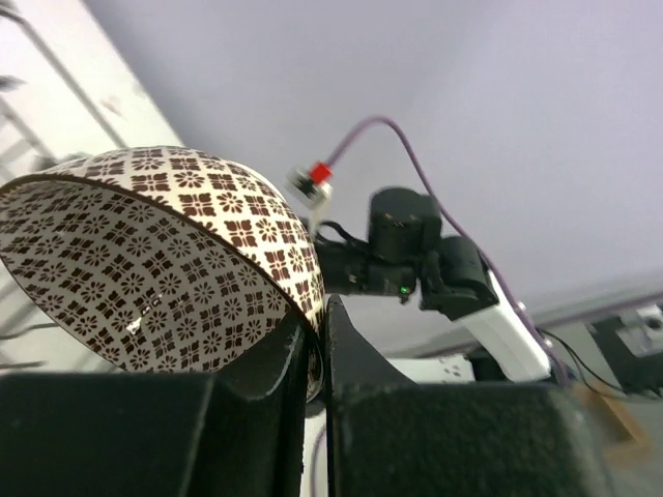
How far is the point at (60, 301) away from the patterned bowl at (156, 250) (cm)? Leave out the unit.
4.2
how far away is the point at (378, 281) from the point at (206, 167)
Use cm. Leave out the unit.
32.0
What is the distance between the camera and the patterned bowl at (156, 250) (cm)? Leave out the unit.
17.4
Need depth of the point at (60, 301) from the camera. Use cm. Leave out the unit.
16.3
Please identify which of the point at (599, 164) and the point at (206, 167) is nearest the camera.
point at (206, 167)
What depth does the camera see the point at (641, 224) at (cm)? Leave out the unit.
74.2
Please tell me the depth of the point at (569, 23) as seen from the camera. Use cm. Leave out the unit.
58.6
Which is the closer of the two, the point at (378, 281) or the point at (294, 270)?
point at (294, 270)
